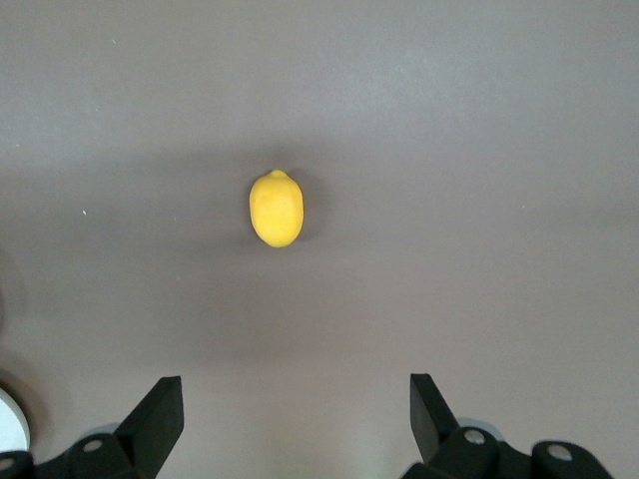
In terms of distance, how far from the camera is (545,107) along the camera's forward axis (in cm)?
44.7

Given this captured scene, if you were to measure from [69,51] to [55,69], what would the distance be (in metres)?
0.03

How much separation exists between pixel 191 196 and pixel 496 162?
381 mm

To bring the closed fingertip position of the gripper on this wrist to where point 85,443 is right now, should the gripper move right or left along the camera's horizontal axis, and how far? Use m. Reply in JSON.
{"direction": "left", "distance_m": 0.053}

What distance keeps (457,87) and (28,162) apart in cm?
53.3

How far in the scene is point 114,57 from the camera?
0.44 meters

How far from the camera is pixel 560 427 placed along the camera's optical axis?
581mm

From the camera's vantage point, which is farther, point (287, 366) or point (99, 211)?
point (287, 366)

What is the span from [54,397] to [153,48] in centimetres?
53.0

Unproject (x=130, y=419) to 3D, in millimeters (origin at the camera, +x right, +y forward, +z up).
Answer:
(-59, 117, -55)

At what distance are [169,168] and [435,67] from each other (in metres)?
0.34

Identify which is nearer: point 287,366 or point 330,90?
point 330,90

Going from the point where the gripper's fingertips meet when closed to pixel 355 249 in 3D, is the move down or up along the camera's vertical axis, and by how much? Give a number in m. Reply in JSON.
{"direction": "up", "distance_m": 0.048}

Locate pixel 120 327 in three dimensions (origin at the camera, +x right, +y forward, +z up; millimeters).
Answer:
(-288, 547, -124)

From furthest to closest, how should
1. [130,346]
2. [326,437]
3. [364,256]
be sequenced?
[326,437], [130,346], [364,256]

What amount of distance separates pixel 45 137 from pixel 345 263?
0.41 m

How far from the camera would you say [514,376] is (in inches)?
21.92

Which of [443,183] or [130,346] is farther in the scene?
[130,346]

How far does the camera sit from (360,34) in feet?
1.41

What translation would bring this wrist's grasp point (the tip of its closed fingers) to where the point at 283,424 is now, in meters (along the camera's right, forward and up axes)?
(-0.049, 0.427, -0.223)

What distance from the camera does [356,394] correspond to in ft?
1.88

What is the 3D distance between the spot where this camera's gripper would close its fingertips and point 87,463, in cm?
8.3

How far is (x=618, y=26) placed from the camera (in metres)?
0.42

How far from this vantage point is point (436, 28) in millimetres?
426

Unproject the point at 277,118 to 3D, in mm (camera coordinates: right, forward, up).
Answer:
(-53, 459, 146)

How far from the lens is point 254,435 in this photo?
0.60 metres

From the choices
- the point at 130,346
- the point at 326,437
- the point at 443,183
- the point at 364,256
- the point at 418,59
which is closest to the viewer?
the point at 418,59
